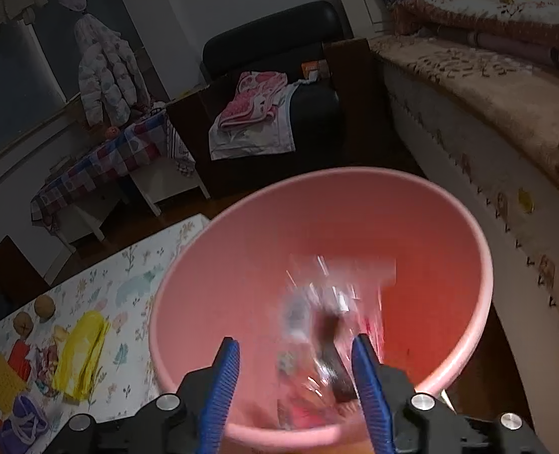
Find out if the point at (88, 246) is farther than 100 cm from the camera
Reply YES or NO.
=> YES
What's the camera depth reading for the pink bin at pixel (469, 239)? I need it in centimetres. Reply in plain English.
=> The pink bin at pixel (469, 239) has a depth from the camera of 15.9 cm.
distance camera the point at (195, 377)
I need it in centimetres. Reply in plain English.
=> The point at (195, 377) has a depth from the camera of 8.9 cm.
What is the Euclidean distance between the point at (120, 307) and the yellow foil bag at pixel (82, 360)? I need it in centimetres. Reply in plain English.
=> The distance of the point at (120, 307) from the yellow foil bag at pixel (82, 360) is about 7.7 cm.
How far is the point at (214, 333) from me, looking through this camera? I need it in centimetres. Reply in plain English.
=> In camera coordinates, the point at (214, 333) has a depth of 24.0 cm.
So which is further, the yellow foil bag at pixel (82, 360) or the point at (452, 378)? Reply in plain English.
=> Between the yellow foil bag at pixel (82, 360) and the point at (452, 378), the one lying at greater depth is the yellow foil bag at pixel (82, 360).
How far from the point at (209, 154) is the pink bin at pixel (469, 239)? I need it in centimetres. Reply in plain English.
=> A string stretched from the pink bin at pixel (469, 239) to the point at (209, 154) would measure 128.8 cm.
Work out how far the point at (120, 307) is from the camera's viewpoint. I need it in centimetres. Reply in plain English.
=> The distance from the camera to the point at (120, 307) is 28.8 cm.
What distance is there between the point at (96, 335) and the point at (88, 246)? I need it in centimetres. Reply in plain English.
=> The vector from the point at (96, 335) to the point at (88, 246) has a length of 200.0 cm.
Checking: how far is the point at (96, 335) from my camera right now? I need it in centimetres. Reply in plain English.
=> Along the camera's viewing axis, the point at (96, 335) is 25.2 cm out.
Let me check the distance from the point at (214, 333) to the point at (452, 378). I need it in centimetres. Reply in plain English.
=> Between the point at (214, 333) and the point at (452, 378), the distance is 18.9 cm.
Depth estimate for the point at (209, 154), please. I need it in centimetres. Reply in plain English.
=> The point at (209, 154) lies at roughly 133.0 cm from the camera.
